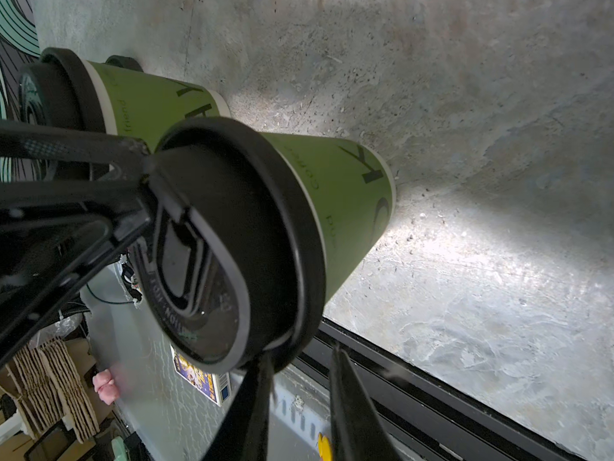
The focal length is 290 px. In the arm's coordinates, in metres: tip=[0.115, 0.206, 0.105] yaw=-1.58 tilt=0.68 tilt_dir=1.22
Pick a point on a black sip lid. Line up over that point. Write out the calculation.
Black sip lid: at (228, 261)
Going straight down, the gripper lands at: (402, 253)
Error right in the image ≈ -0.005 m
Error up in the image ≈ 0.041 m (measured parallel to the ground, though from here the point appears below the landing spot)
Image right, in the arm's axes = (cos(yaw), sin(yaw)) = (cos(-1.58), sin(-1.58)) = (-0.009, -1.000)
Image up, in the arm's axes = (-sin(yaw), cos(yaw)) = (1.000, -0.009)
Move = error right · image right + error up · image up = -0.005 · (-0.009, -1.000) + 0.041 · (1.000, -0.009) = (0.041, 0.005) m
Target = tip + move = (0.115, 0.206) + (0.041, 0.005) = (0.156, 0.211) m
Length of the move = √(0.041² + 0.005²) = 0.041 m
Lined up before the move (within 0.02 m)? 0.041 ≥ 0.02, so no
